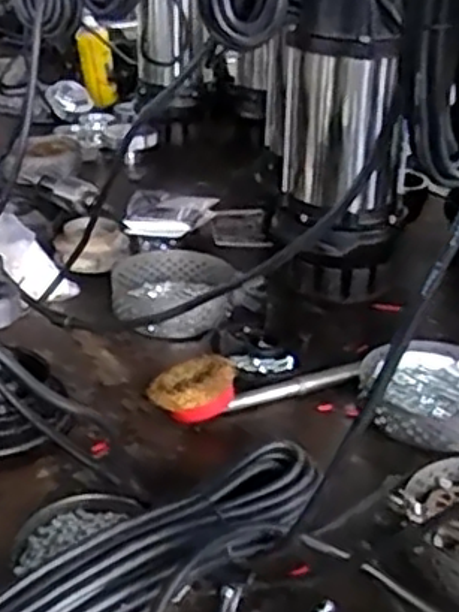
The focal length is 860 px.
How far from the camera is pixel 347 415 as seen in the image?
776 millimetres

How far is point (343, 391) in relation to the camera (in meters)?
0.792

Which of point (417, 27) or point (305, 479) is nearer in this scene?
point (417, 27)

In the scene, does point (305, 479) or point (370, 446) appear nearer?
point (305, 479)

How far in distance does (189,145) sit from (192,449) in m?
0.873

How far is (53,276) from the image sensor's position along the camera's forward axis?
96.8cm

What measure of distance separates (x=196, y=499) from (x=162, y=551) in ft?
0.146

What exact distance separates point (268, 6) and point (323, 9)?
315 millimetres

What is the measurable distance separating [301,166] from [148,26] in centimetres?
61.2

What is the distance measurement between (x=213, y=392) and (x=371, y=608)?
233 mm

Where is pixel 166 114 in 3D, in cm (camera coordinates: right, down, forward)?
(-11.0, -33.3, 147.9)

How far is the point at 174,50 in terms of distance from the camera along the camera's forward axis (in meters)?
1.447

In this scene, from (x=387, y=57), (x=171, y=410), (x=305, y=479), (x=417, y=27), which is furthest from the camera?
(x=387, y=57)

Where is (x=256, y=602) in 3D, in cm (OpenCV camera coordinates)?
(1.7, 19.7, 57.4)

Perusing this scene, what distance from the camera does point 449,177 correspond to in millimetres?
447

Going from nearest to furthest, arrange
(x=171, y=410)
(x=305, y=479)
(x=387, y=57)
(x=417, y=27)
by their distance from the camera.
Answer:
(x=417, y=27) → (x=305, y=479) → (x=171, y=410) → (x=387, y=57)

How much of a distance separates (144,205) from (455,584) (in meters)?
0.720

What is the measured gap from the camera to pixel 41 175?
4.244 feet

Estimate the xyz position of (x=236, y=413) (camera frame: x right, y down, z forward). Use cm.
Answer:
(0.6, 9.5, 75.7)

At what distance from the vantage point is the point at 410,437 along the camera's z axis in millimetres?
731

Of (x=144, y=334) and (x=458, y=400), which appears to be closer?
(x=458, y=400)

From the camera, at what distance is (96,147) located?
1.448 m

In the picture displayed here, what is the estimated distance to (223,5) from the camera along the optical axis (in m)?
0.567
